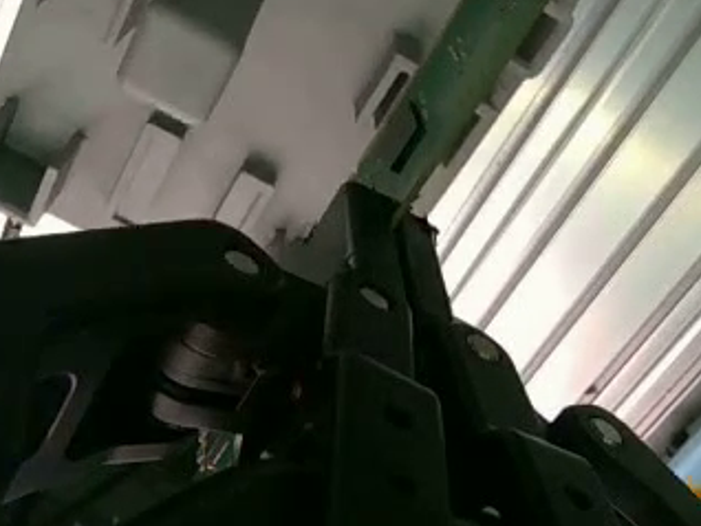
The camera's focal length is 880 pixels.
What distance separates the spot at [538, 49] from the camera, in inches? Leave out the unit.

13.7

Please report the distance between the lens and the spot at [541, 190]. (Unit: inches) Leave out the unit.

16.8

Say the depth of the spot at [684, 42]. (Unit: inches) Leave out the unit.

15.4

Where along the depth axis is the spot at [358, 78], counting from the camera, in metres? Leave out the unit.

0.391

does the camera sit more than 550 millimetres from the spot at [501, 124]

no

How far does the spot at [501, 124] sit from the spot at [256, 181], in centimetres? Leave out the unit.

11.7

